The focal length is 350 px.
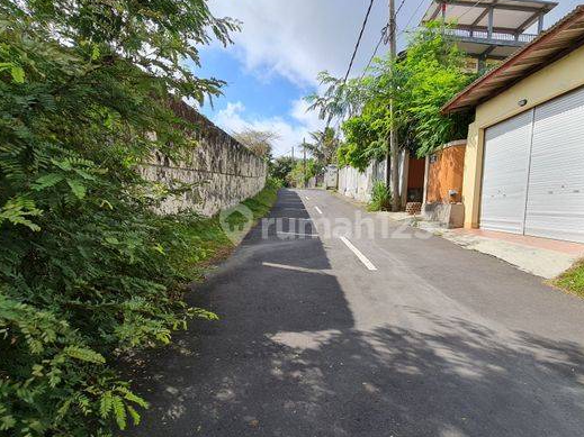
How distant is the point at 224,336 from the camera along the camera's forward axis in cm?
329

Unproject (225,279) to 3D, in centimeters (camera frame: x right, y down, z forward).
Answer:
(-94, 90, 518)

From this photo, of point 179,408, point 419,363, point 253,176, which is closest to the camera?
point 179,408

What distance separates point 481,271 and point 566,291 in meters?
1.32

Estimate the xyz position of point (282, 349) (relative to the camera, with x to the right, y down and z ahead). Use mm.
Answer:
(-65, 1157, 3033)

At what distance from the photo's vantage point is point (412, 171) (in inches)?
660

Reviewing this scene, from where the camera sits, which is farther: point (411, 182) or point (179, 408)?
point (411, 182)

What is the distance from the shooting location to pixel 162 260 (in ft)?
10.3

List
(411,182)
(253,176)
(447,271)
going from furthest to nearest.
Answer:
(253,176), (411,182), (447,271)

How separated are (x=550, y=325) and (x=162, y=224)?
4127mm

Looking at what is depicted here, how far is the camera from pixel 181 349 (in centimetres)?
302

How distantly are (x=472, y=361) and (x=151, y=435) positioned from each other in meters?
2.45

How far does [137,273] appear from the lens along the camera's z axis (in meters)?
2.92

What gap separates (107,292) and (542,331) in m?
4.04

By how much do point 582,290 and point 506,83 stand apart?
626cm

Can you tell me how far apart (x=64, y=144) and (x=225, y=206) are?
34.1 feet

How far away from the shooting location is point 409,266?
6.11m

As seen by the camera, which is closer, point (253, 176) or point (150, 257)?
point (150, 257)

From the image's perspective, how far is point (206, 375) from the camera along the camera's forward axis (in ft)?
8.66

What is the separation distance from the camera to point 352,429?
2031mm

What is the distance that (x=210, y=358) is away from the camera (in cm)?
288

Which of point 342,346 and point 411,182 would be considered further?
point 411,182

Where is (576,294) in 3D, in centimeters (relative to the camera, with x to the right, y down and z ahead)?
(406, 109, 451)
